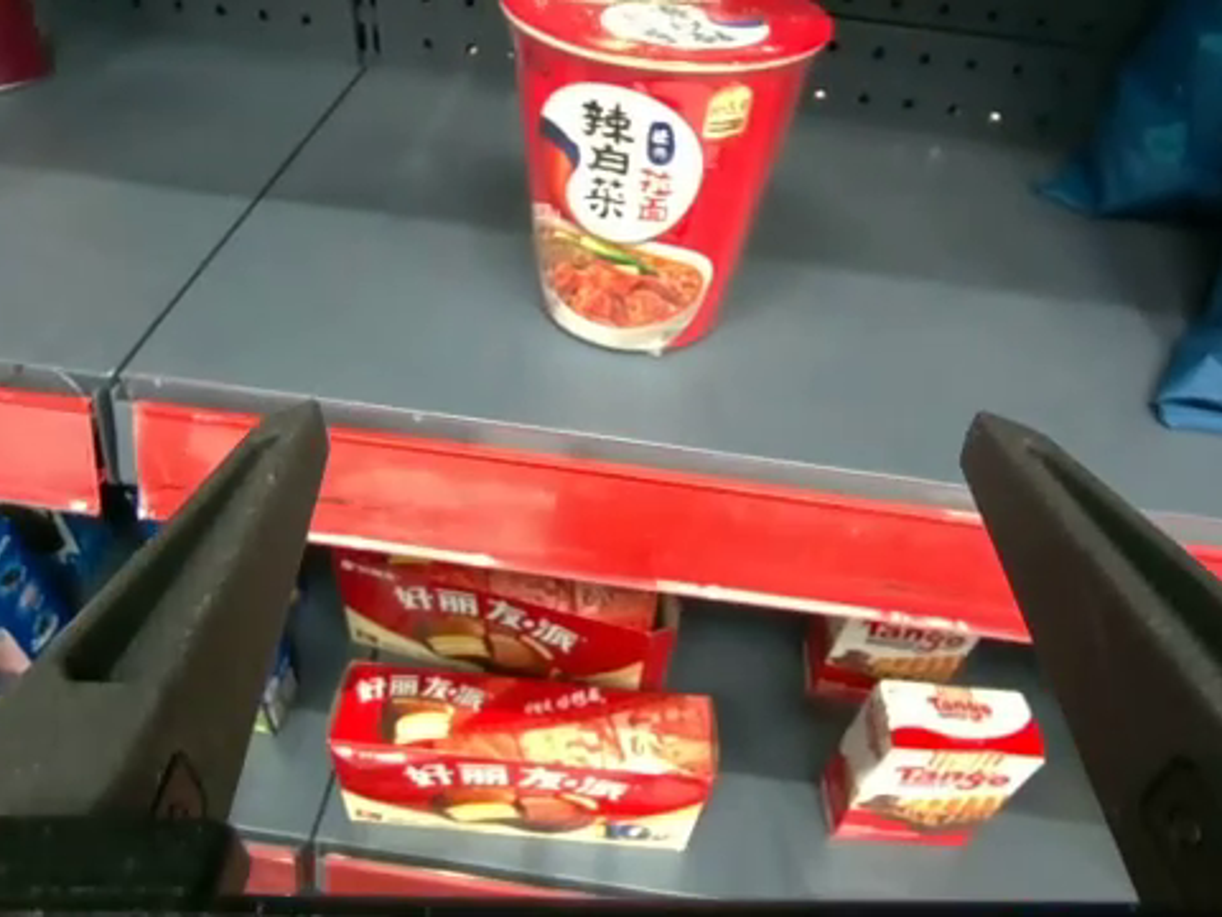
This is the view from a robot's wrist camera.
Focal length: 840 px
Seen from the camera, the brown biscuit box near (474,752) lies at a depth of 51.6 centimeters.
The overall length of the brown biscuit box near (474,752) works out to 24.0 centimeters.
